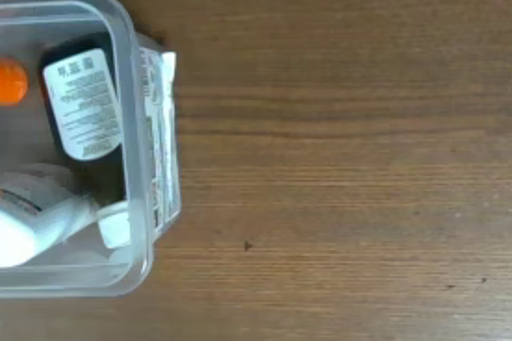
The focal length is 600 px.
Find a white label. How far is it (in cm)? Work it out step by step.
Location: (78, 80)
Opposite edges: (72, 57), (99, 155)
Size in the image = √((99 − 72)² + (155 − 57)²) = 102 px
Physical size ≈ 5.4 cm
Depth = focal length × physical size ÷ size in the image = 600 × 5.4 ÷ 102 = 31.8 cm
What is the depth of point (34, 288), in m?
0.28
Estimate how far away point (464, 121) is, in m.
0.33
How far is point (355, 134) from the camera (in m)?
0.34
